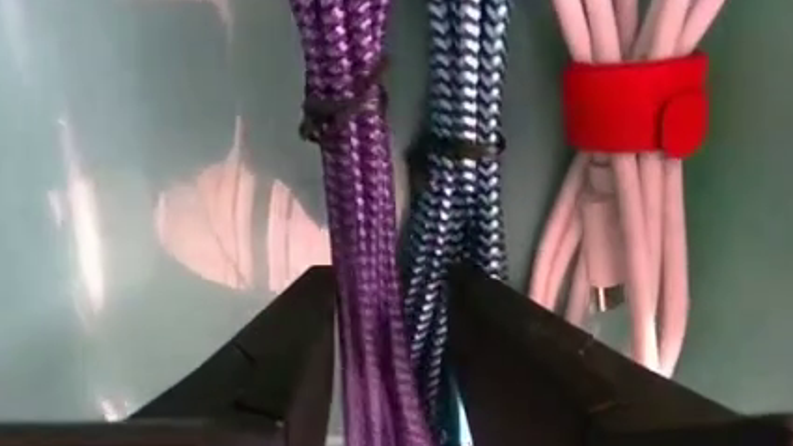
the red strap at pixel [637, 103] measured width	1.3 centimeters
the red strap at pixel [637, 103] depth estimate	8.7 centimeters
